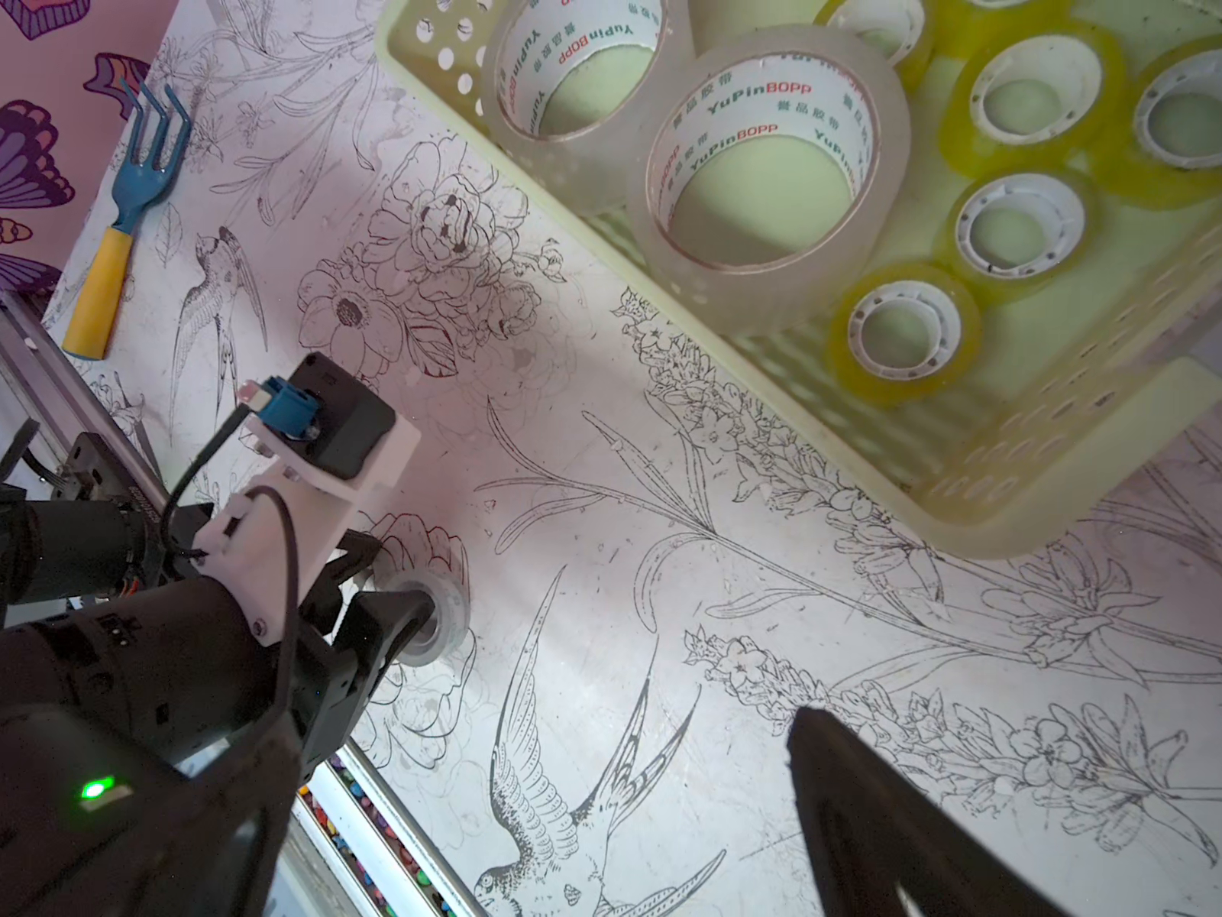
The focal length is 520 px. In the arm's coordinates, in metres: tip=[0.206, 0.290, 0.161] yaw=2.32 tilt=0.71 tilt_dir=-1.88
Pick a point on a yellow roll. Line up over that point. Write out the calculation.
Yellow roll: at (1071, 59)
Going straight down, the gripper lands at: (678, 618)
Offset right in the image: about 0.147 m
Offset up in the image: about 0.193 m
Image right, in the arm's axes = (cos(yaw), sin(yaw)) = (cos(2.32), sin(2.32)) = (-0.681, 0.732)
Image up, in the arm's axes = (-sin(yaw), cos(yaw)) = (-0.732, -0.681)
Move = offset right * image right + offset up * image up = 0.147 * (-0.681, 0.732) + 0.193 * (-0.732, -0.681) = (-0.241, -0.024) m
Goal = tip + move = (0.206, 0.290) + (-0.241, -0.024) = (-0.035, 0.266) m
Length of the move = sqrt((-0.241)^2 + (-0.024)^2) = 0.242 m
Already lined up (within 0.02 m)? 0.242 >= 0.02, so no
